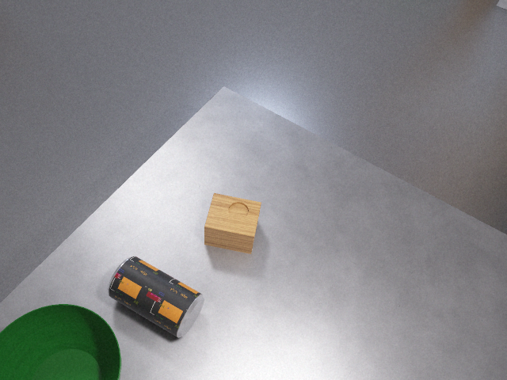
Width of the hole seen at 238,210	0.031 m
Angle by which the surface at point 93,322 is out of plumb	18°
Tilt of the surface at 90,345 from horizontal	50°
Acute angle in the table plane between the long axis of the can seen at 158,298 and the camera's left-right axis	29°
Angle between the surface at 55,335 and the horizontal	55°
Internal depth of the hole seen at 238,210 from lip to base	0.006 m
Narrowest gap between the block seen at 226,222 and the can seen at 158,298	0.085 m
